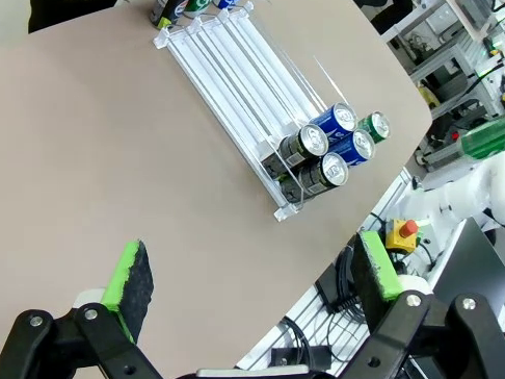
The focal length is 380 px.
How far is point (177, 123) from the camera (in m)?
0.600
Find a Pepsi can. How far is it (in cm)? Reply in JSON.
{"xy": [338, 121], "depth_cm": 56.7}
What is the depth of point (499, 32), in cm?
219.5
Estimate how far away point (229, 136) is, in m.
0.637
